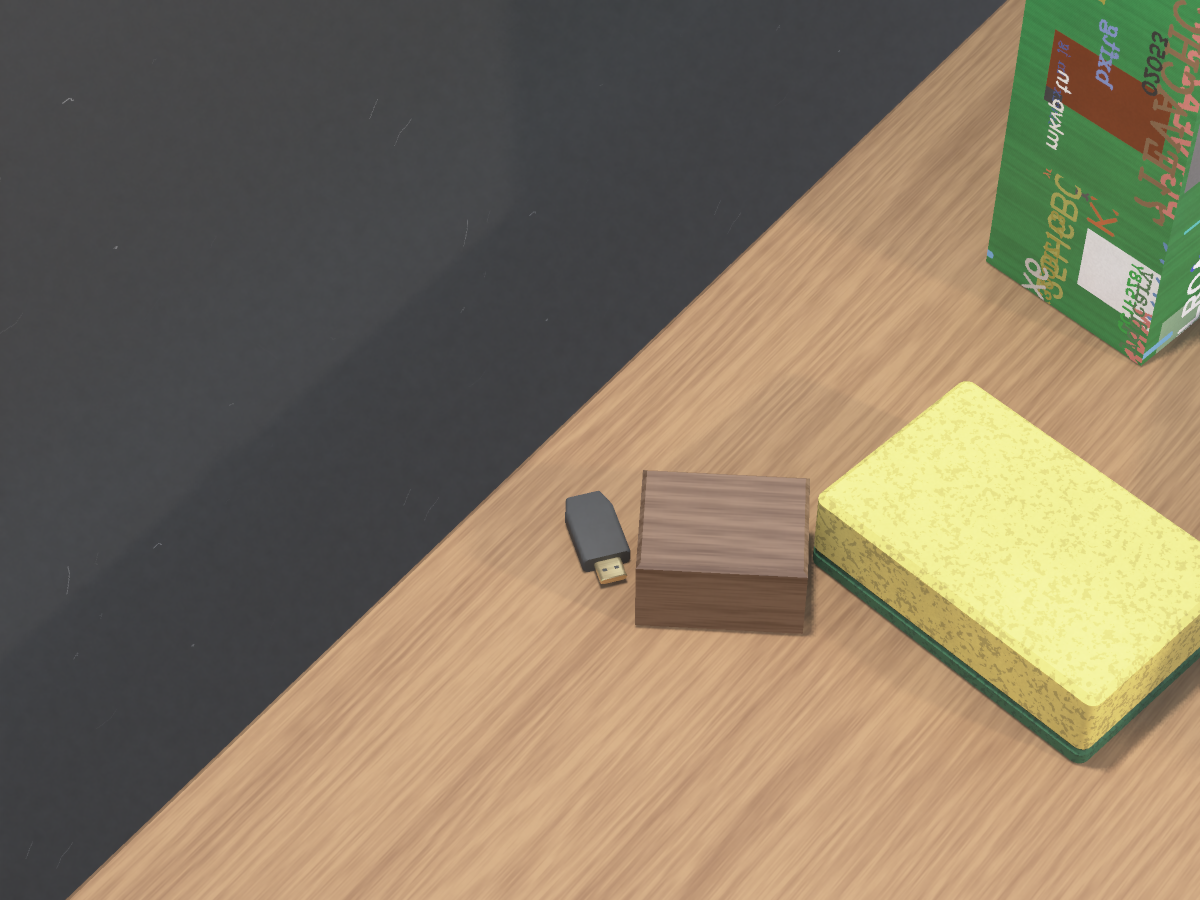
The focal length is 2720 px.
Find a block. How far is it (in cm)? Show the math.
Position in the image: (722, 551)
Edge pixels: (637, 547), (807, 556)
Span in the image = √((807 − 637)² + (556 − 547)²) = 170 px
Real span ≈ 4.8 cm
Depth = focal length × real span / span in the image = 2720 × 4.8 / 170 = 76.8 cm
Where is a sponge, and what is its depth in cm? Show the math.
Position in the image: (1017, 568)
Edge pixels: (875, 451), (1173, 680)
Span in the image = √((1173 − 875)² + (680 − 451)²) = 376 px
Real span ≈ 10.7 cm
Depth = focal length × real span / span in the image = 2720 × 10.7 / 376 = 77.4 cm
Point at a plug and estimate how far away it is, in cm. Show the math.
Position in the image: (597, 536)
Edge pixels: (574, 546), (621, 528)
Span in the image = √((621 − 574)² + (546 − 528)²) = 50 px
Real span ≈ 1.5 cm
Depth = focal length × real span / span in the image = 2720 × 1.5 / 50 = 81.6 cm
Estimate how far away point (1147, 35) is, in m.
0.772
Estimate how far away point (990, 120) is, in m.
0.931
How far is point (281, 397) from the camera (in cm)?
91.4
